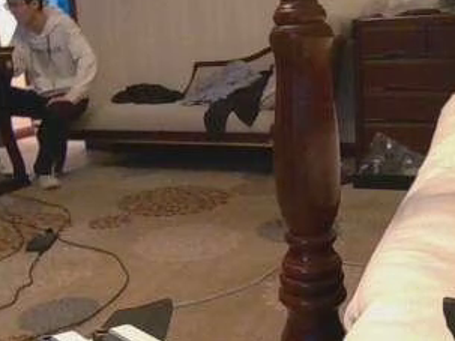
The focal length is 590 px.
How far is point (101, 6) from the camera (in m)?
4.363
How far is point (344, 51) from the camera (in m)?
3.548
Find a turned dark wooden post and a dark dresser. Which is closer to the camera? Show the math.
Turned dark wooden post: at (307, 128), depth: about 83.1 cm
Dark dresser: at (413, 60), depth: about 326.2 cm
Depths: 83.1 < 326.2
Closer to the camera: turned dark wooden post
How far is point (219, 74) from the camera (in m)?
3.959
